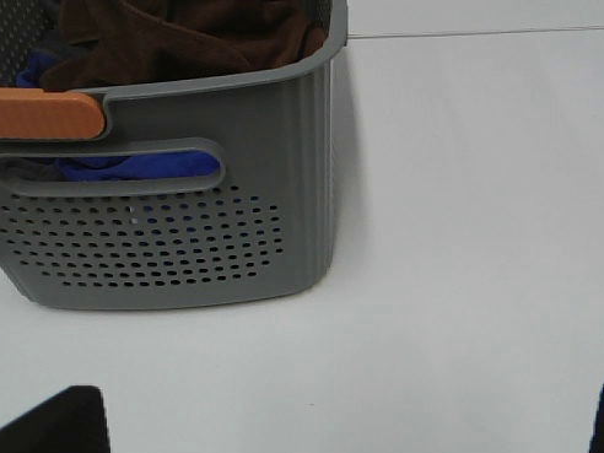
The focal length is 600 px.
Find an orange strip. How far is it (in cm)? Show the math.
Pixel: (28, 113)
Edges: (32, 139), (33, 88)
Size in the image = sqrt((33 - 32)^2 + (139 - 88)^2) = 51 px
Real size ≈ 2.4 cm
Distance = focal length * real size / size in the image = 600 * 2.4 / 51 = 28.2 cm
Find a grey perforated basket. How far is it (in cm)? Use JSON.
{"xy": [170, 246], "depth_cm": 37.8}
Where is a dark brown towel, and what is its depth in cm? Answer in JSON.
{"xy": [188, 37], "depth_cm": 42.9}
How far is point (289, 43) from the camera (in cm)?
52.9
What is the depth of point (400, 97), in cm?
61.4
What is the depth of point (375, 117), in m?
0.594
